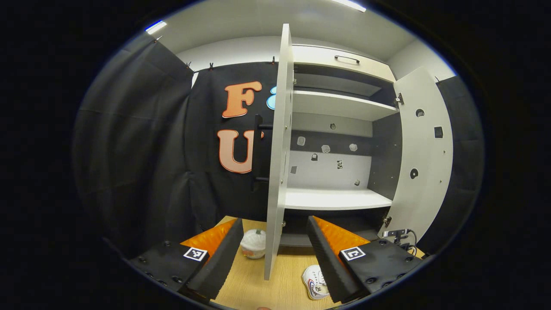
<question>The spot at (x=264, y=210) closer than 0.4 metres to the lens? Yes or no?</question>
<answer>No</answer>
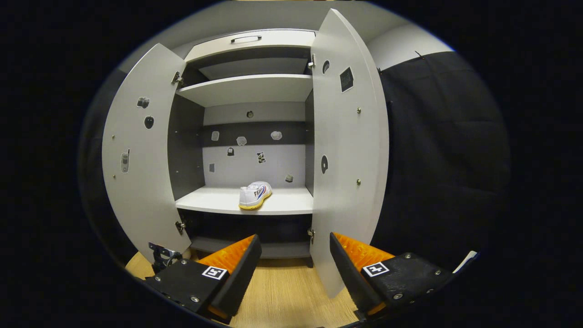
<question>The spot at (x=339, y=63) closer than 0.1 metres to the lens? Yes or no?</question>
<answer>No</answer>
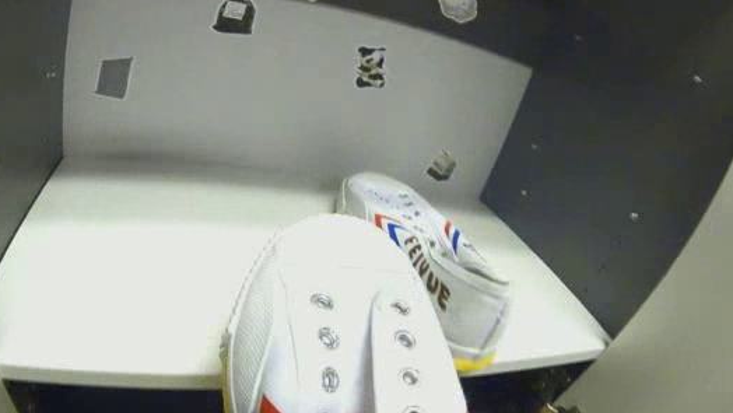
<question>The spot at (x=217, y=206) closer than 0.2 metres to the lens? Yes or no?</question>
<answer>No</answer>
